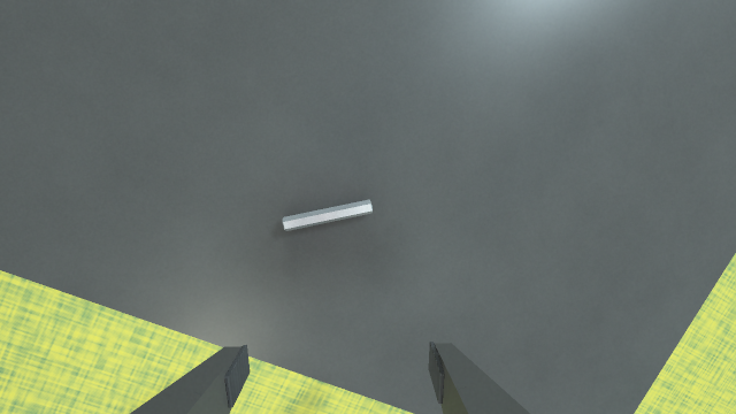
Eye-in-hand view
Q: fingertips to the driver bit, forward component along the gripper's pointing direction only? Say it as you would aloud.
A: Four centimetres.
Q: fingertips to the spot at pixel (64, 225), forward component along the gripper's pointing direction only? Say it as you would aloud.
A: Three centimetres.
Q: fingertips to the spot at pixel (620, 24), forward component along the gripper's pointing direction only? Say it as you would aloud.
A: Seven centimetres.
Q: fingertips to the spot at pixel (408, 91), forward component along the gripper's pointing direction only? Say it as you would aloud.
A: Five centimetres.
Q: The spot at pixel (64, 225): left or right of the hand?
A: Left.
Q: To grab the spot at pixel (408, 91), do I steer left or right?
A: Right.
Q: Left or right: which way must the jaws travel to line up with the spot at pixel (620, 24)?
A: Right.
